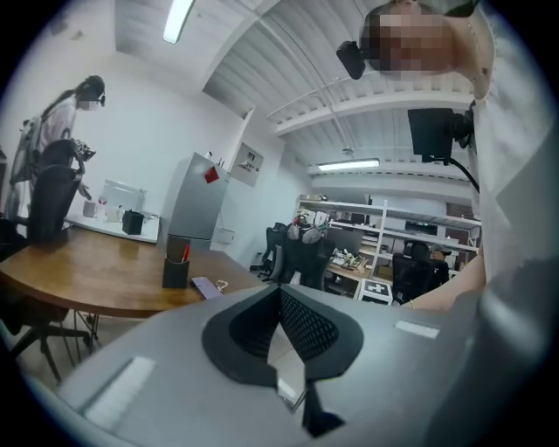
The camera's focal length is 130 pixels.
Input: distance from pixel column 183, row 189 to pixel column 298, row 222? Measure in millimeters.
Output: 1117 millimeters.
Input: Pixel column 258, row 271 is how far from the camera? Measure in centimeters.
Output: 260.5 centimeters.
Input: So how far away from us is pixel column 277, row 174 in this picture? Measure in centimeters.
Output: 276.8 centimeters.
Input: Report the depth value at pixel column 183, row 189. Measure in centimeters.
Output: 108.8 centimeters.
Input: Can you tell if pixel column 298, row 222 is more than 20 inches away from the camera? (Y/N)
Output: Y.
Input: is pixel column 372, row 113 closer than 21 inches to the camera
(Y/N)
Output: N.
